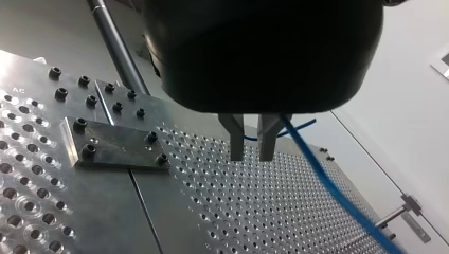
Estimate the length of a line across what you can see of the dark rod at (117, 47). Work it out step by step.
Physical size ≈ 2.7 cm
Endpoints: (109, 52), (124, 44)
Apparent size = √((124 − 109)² + (52 − 44)²) = 17 px
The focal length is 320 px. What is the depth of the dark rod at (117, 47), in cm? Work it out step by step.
Distance from the camera = focal length × physical size / apparent size = 320 × 2.7 / 17 = 50.8 cm
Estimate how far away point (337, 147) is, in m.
1.32
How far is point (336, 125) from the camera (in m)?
1.35
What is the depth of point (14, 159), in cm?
22.2
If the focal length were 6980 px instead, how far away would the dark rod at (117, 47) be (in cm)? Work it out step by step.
Distance from the camera = focal length × physical size / apparent size = 6980 × 2.7 / 17 = 1108.6 cm
